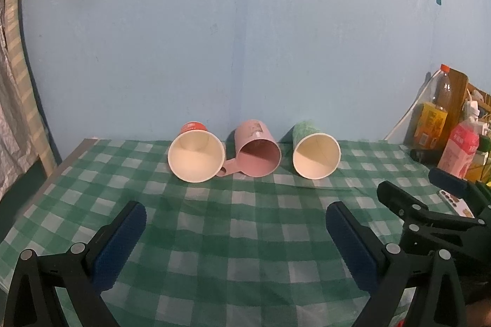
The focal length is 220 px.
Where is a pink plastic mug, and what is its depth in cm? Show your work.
Pixel: (258, 153)
Edge pixels: (235, 146), (278, 165)
Apparent span = √((278 - 235)² + (165 - 146)²) = 47 px
Physical span ≈ 8.1 cm
Distance from the camera = focal length × physical span / apparent span = 220 × 8.1 / 47 = 37.9 cm
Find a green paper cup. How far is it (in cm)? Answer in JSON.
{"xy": [317, 153], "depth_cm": 40.1}
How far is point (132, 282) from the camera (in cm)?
17.3
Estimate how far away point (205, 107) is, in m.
0.434
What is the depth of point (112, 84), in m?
0.394
